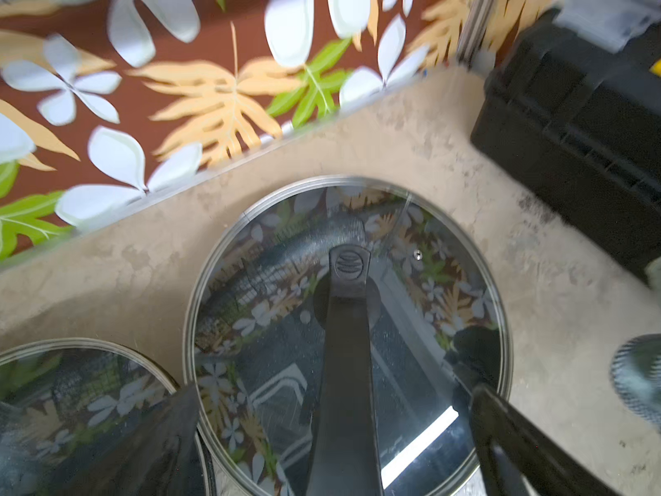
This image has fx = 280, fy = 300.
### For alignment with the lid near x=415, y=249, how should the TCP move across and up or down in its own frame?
Right by 93 millimeters, down by 65 millimeters

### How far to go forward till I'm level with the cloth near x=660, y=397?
About 49 millimeters

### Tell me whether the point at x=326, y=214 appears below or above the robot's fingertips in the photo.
Above

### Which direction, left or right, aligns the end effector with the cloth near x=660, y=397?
Right

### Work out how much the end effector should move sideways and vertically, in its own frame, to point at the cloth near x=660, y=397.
Right by 197 millimeters, down by 66 millimeters

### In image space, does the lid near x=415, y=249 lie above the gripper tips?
Yes

